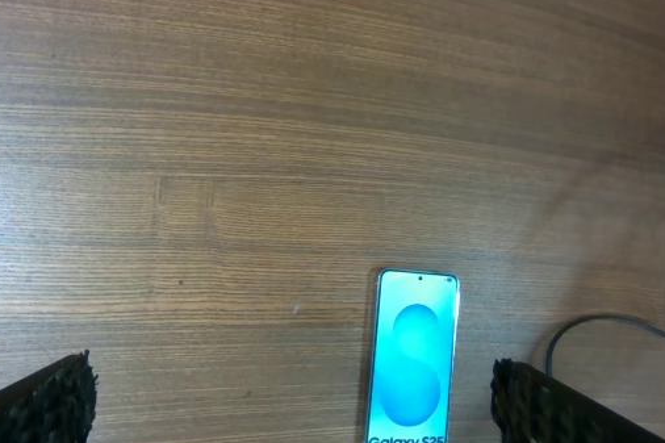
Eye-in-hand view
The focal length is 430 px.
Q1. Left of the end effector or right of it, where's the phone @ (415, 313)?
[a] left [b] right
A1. b

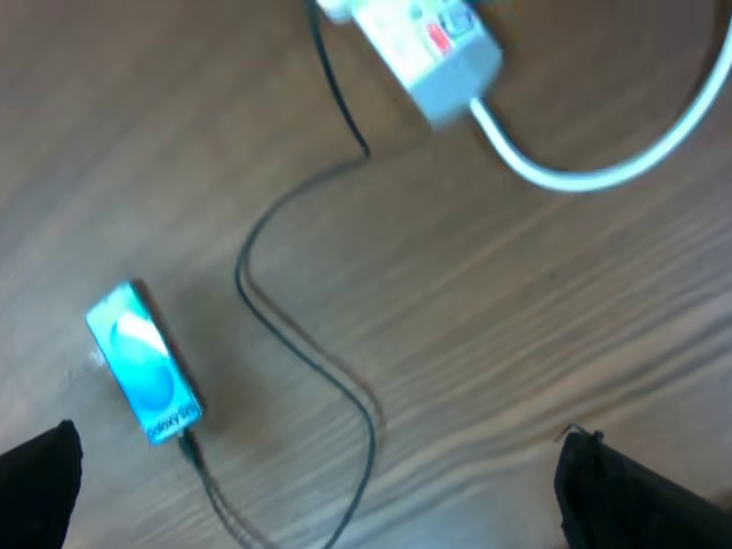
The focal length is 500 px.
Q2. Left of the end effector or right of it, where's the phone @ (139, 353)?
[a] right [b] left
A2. b

